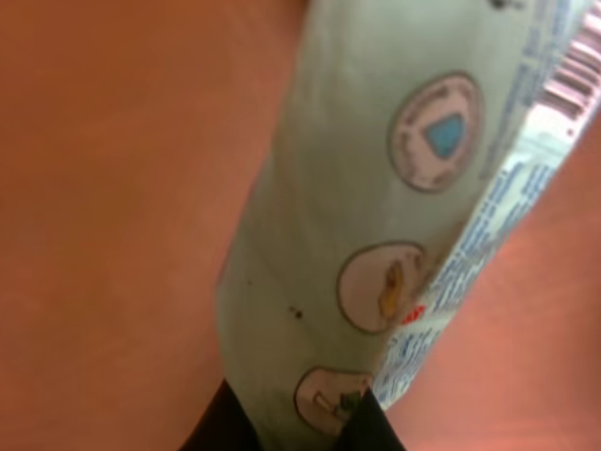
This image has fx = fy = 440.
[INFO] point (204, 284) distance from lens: 0.265 m
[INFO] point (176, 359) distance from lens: 0.265 m
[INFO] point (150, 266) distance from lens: 0.268 m
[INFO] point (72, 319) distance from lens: 0.272 m
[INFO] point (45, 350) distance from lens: 0.273 m
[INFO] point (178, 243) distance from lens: 0.267 m
